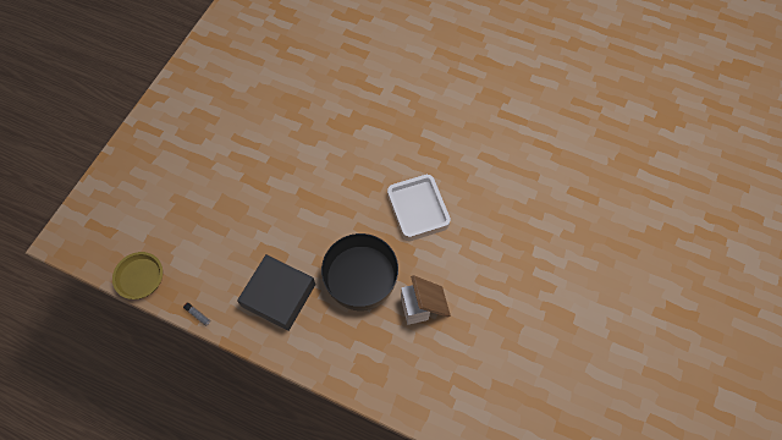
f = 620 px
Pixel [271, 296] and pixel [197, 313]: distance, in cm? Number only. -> 11.2
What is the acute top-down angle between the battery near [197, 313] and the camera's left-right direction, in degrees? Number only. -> 37
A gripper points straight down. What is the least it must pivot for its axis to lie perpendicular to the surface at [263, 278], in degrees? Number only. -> 0
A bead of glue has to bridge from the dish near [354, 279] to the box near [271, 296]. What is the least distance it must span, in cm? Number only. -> 1.3
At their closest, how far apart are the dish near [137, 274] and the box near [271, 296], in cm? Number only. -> 12.3
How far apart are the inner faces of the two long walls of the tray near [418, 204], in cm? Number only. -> 6.3
